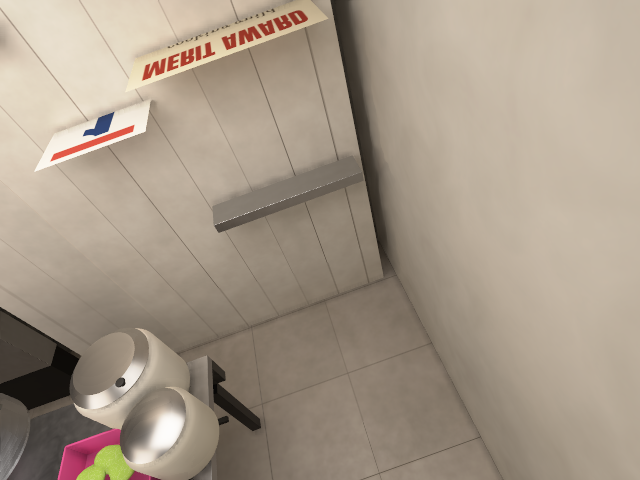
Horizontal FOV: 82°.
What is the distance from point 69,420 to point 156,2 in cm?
187.2

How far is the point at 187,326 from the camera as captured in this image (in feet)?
8.868

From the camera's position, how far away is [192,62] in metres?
1.265

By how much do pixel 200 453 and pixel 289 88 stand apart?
156.5 cm

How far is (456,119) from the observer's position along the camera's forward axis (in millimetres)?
1018

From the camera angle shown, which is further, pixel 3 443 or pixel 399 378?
pixel 399 378

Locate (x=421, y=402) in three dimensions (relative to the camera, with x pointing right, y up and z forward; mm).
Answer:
(613, -982, 2233)

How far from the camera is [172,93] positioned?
158.2cm

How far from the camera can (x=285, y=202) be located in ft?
6.178

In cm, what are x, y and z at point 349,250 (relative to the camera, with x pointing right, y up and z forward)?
(20.5, -7.3, 256.7)

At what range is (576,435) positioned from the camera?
0.986m

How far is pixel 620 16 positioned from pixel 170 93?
1.544 metres

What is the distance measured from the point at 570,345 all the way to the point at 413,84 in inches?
34.96

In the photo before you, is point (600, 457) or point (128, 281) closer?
point (600, 457)

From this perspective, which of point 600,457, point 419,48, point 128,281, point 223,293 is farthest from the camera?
point 223,293

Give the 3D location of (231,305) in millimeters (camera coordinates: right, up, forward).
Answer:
(-638, -472, 2662)

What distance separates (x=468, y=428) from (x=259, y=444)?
4.100 feet

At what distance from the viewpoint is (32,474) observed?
1.626m

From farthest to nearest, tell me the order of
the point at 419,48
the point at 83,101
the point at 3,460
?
the point at 3,460 > the point at 83,101 > the point at 419,48

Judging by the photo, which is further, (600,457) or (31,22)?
(31,22)

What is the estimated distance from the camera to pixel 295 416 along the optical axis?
2356 mm

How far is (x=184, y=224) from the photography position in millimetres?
2069

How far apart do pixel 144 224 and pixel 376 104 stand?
1364 millimetres
